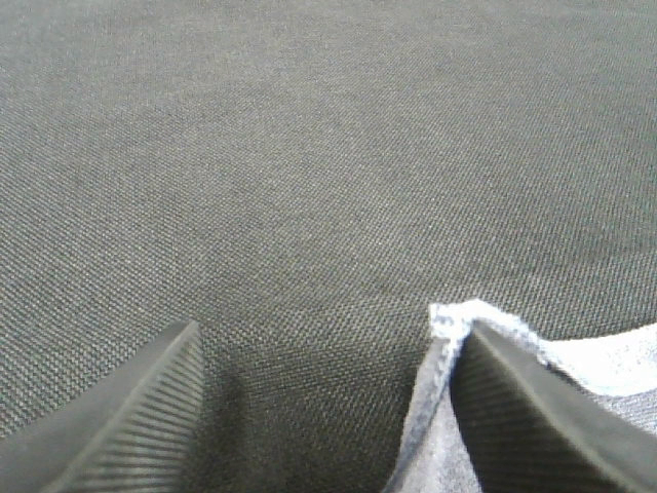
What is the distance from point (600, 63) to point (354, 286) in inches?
8.92

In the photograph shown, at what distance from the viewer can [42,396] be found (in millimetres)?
161

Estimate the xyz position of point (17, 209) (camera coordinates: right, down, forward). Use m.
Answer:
(-0.126, -0.006, 0.208)

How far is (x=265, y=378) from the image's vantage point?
0.558ft

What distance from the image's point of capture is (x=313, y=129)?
0.253m

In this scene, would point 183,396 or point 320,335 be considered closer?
point 183,396

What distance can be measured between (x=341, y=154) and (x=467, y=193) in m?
0.061

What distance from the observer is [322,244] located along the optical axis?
20.6 cm

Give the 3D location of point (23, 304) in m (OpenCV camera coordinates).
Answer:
(-0.107, 0.028, 0.181)

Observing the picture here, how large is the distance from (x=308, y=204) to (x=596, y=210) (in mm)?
128

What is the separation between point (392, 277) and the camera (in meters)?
0.197

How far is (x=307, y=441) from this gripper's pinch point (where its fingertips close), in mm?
55

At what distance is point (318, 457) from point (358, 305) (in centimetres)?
5.4

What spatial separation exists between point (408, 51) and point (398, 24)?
3.3cm

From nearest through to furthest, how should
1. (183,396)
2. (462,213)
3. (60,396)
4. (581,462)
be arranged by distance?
(581,462), (183,396), (60,396), (462,213)

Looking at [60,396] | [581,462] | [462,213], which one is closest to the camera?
[581,462]

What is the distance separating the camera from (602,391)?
16.8 cm

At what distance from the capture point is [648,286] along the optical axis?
20.0 cm

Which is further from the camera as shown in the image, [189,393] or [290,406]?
[290,406]

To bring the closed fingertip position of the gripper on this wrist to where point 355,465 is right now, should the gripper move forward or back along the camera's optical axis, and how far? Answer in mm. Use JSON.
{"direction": "forward", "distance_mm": 37}

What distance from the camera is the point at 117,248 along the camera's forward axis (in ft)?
0.654

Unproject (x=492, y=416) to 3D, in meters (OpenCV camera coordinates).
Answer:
(0.032, 0.037, 0.098)

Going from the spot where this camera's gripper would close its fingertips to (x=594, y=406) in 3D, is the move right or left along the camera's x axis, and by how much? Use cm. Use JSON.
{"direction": "right", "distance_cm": 4.3}

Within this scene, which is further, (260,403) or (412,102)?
(412,102)

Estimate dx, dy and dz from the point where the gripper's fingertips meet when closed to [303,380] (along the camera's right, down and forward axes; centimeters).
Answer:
(-0.8, 2.1, 5.0)

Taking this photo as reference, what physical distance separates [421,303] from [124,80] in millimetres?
194

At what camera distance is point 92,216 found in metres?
0.209
